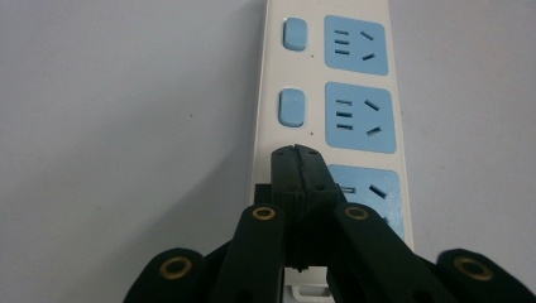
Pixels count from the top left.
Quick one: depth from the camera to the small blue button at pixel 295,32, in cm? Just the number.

14.1

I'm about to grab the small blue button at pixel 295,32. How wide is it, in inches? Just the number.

0.5

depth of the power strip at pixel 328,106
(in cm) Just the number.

13.3

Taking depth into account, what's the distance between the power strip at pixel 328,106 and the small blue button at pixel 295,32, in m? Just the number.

0.043

